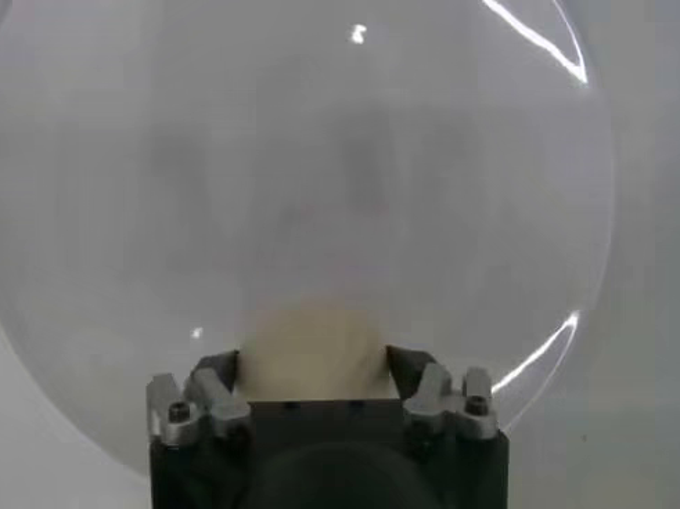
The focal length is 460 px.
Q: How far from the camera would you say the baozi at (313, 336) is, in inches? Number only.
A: 9.2
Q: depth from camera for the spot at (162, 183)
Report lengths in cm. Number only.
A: 22.6
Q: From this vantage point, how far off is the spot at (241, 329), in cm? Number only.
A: 23.6
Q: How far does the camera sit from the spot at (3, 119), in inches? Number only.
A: 7.9
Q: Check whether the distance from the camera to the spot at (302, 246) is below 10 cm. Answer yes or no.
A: No
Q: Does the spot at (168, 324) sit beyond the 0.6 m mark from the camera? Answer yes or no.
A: No
